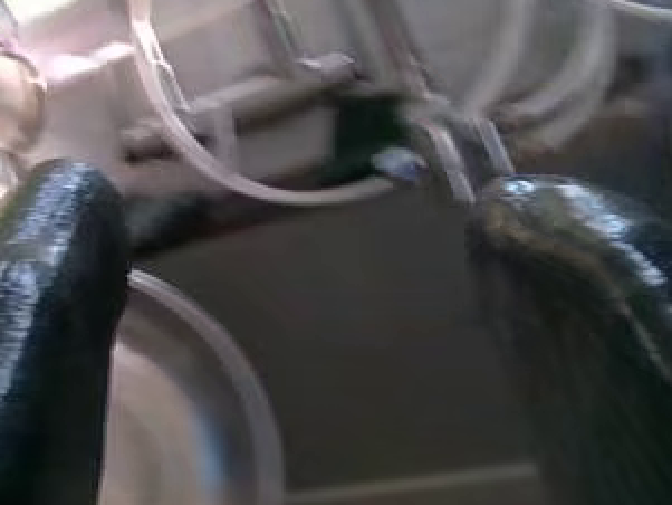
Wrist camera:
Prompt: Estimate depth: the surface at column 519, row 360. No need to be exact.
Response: about 9 centimetres

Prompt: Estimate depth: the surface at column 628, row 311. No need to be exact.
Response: about 7 centimetres

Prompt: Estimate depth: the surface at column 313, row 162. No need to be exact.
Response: about 59 centimetres

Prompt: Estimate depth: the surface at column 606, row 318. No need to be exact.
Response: about 7 centimetres

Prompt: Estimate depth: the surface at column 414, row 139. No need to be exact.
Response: about 42 centimetres

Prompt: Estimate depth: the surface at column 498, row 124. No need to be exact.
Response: about 41 centimetres

